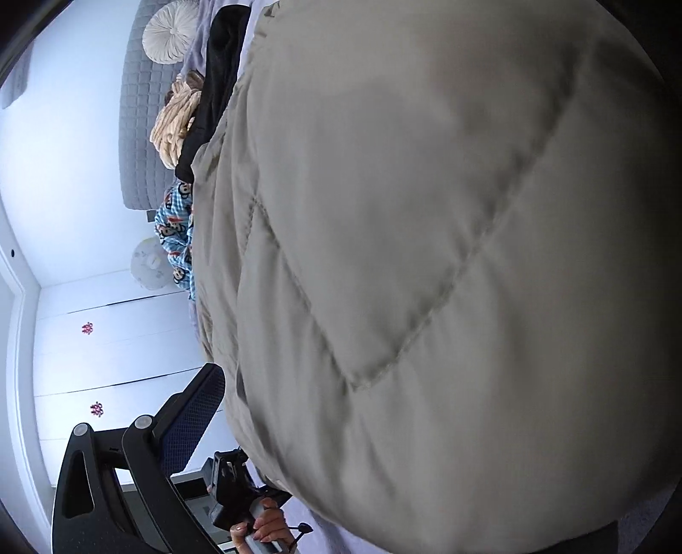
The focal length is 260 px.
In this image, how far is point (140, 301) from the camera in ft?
6.635

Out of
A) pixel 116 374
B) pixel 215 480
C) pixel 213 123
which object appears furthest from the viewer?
pixel 116 374

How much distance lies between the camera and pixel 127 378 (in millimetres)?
1602

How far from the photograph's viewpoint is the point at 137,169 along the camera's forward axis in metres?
1.137

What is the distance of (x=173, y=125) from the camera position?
66.6cm

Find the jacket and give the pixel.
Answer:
[426,255]

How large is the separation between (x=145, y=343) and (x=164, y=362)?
257mm

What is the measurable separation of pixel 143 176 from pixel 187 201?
92.9 centimetres

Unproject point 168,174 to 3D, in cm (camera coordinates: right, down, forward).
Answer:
(-101.9, -71.9, 126.2)

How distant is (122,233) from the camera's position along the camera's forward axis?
1.737 metres

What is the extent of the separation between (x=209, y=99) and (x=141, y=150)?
113.4cm

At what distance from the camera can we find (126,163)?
106.7 cm

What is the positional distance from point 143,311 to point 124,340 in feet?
1.120

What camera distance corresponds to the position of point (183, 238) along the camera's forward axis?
2.519ft

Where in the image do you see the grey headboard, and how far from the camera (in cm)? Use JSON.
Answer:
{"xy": [141, 127], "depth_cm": 95.4}

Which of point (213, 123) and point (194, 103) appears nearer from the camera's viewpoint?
point (213, 123)

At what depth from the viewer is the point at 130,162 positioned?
1077 mm

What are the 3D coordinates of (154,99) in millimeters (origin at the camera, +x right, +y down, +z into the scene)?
(-955, -1023, 863)

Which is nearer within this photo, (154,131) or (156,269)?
(154,131)
